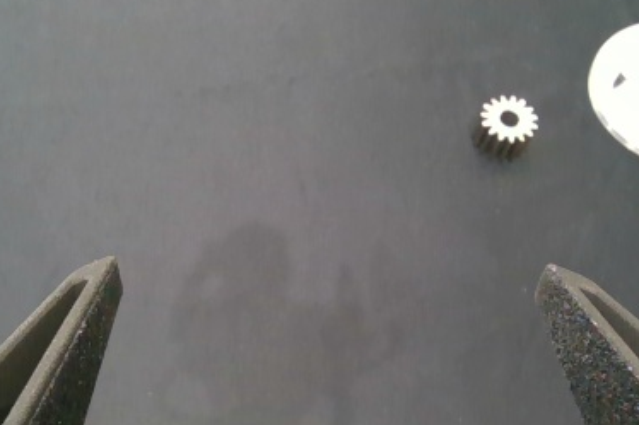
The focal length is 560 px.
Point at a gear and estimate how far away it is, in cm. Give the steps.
Location: (510, 118)
Edge pixels: (493, 153), (517, 100)
Size in pixels = sqrt((517 - 493)^2 + (153 - 100)^2) = 58 px
Actual size ≈ 4.4 cm
Depth = focal length * actual size / size in pixels = 560 * 4.4 / 58 = 42.5 cm
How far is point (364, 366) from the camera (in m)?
0.383
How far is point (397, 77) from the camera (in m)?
0.465
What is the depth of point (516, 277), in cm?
40.5
